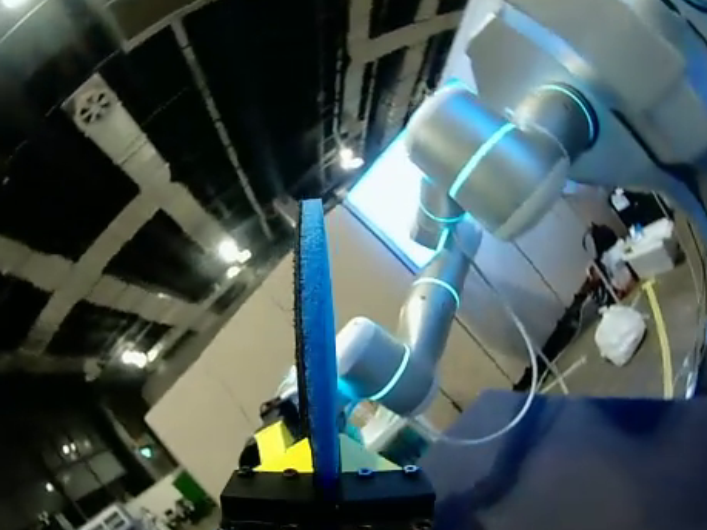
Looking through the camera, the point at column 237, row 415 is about 211 cm away.
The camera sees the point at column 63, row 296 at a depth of 438 cm.
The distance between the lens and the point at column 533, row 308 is 223 cm.
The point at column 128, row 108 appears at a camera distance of 371 cm.
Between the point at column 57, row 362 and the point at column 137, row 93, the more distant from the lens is the point at column 57, row 362.
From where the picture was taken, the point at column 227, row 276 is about 771 cm away.
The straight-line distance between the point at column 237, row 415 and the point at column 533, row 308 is 239 cm.
